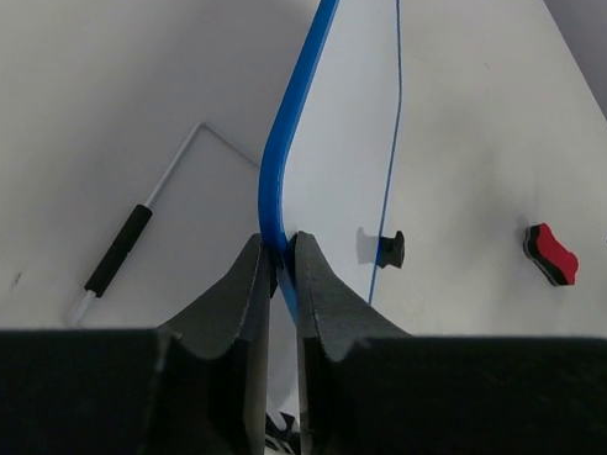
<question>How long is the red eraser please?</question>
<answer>Roughly 7.6cm at its longest.</answer>
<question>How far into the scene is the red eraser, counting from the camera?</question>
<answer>That's 50.2cm.</answer>
